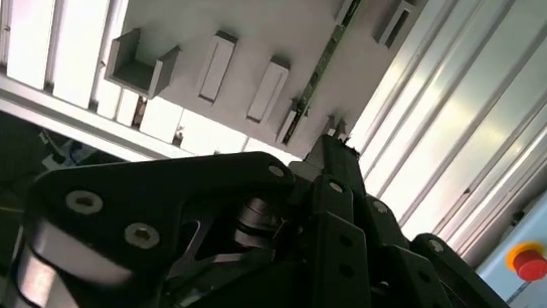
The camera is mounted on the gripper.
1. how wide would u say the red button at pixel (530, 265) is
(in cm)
3 cm.
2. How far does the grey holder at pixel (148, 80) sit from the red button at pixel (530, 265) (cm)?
37 cm.
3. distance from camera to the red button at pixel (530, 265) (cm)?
37 cm.
